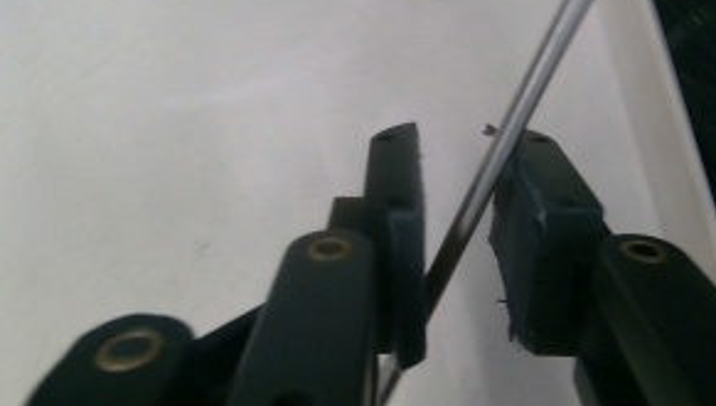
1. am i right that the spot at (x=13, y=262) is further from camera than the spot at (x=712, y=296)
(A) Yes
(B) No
A
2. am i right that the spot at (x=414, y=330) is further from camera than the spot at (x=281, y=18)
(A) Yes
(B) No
B
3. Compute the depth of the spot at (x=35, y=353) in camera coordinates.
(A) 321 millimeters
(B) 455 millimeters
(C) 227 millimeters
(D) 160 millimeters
D
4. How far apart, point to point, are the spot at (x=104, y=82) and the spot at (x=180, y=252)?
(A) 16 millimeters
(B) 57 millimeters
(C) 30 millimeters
B
